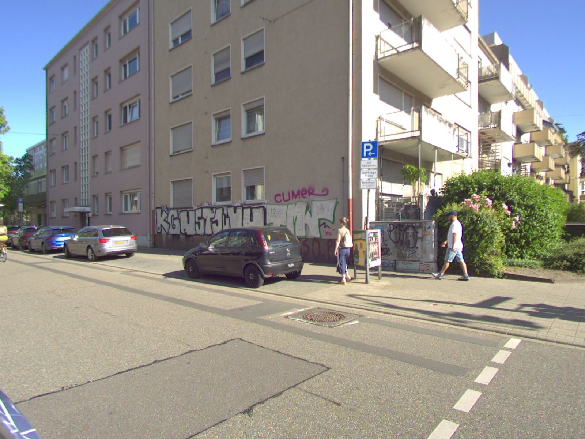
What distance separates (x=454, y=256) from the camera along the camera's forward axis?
29.0ft

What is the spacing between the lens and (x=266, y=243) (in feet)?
28.4

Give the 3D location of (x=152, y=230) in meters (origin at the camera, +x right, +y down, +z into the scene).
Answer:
(-7.86, 0.61, 20.35)

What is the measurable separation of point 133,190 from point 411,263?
1795 centimetres

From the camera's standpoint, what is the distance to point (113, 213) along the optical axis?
23.9 meters

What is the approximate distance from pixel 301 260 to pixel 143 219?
15050 mm

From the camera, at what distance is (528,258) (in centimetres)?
1049

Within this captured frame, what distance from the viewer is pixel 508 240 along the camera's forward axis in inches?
407

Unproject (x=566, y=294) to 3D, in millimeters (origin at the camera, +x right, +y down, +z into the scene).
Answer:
(5389, 1432, 7246)

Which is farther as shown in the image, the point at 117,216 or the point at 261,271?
the point at 117,216

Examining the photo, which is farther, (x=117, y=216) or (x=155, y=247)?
(x=117, y=216)

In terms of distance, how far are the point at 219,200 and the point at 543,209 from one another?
12424 mm

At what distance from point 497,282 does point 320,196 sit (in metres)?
6.11

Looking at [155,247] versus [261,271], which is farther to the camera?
[155,247]

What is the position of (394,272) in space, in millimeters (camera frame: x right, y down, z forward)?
(2903, 1463, 10449)

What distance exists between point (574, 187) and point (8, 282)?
79384 millimetres

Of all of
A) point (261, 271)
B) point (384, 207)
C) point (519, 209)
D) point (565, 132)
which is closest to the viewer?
point (261, 271)

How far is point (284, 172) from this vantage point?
45.6 ft

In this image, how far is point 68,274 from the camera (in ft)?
38.6

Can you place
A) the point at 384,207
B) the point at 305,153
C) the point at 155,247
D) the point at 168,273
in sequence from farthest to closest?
the point at 155,247 → the point at 305,153 → the point at 384,207 → the point at 168,273

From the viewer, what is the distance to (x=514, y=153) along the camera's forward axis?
30878mm

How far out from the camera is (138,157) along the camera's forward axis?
72.5 ft

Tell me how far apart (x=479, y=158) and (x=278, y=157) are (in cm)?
1440
